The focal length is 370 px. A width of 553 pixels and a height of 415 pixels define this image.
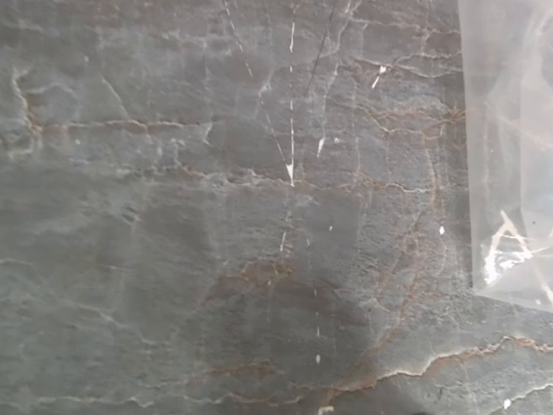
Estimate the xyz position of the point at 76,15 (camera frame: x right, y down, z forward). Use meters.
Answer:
(-0.053, -0.050, 0.124)

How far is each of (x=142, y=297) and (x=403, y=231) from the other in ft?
0.256

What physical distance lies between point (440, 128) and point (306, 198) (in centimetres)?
5.2

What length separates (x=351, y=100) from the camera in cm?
12.1

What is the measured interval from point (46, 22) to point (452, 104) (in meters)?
0.122

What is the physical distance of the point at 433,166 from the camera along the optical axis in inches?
4.63

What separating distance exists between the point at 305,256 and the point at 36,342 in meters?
0.071

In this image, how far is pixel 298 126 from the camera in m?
0.120

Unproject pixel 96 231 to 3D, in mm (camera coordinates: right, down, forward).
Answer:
(-46, 7, 115)

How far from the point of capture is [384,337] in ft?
0.360

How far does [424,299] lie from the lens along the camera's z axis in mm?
111

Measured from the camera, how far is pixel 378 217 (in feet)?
0.378

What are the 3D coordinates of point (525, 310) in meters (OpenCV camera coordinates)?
(0.085, 0.033, 0.110)

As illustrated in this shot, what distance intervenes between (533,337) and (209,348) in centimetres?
10.5

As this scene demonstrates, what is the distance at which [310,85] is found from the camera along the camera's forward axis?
12.2 centimetres

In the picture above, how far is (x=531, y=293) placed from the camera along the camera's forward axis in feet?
0.359

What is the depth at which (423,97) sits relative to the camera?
0.398ft

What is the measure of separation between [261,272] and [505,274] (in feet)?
0.266
